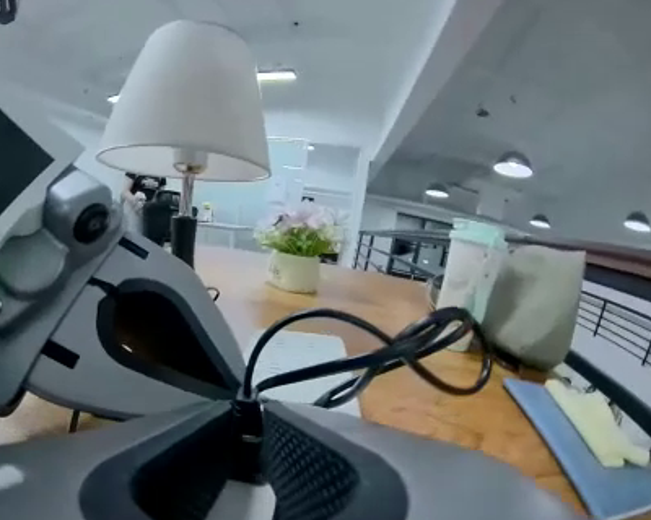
How far is pixel (285, 181) from me, looking through this camera? Give it in centimetres. About 417 centimetres.
How far from the camera would you say pixel (194, 90) is? Give it in centimetres. About 18 centimetres.
pixel (472, 299) or pixel (450, 213) nearer to camera Pixel (472, 299).
I need to know if pixel (259, 197) is closer than 900 centimetres to the camera. Yes.
Is pixel (438, 223) nearer than 290 centimetres to the camera or not? No.
What depth does the camera see pixel (166, 418) at? Give it in centimetres. About 7 centimetres.
